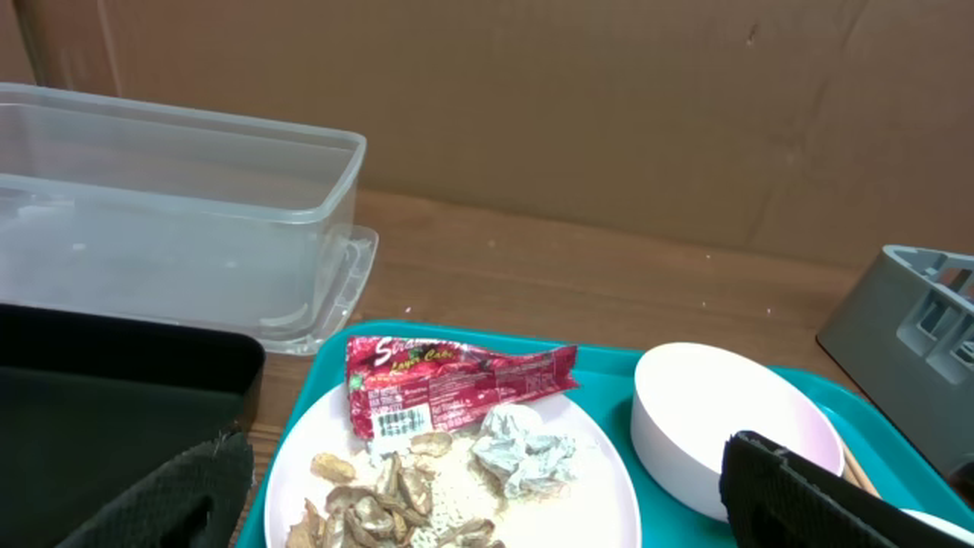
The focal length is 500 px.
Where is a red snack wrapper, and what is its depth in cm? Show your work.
Position in the image: (428, 382)
Edge pixels: (347, 388), (576, 388)
Apparent span = 576 - 347 = 229 px
Real span ≈ 13.5 cm
Distance = focal length · real span / apparent span = 500 · 13.5 / 229 = 29.5 cm
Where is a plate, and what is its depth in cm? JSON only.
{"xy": [320, 434], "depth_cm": 27.3}
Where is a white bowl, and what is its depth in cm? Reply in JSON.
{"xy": [708, 396], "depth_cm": 35.0}
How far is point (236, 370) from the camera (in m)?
0.292
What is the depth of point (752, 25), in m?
0.504
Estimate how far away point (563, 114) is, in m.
0.559
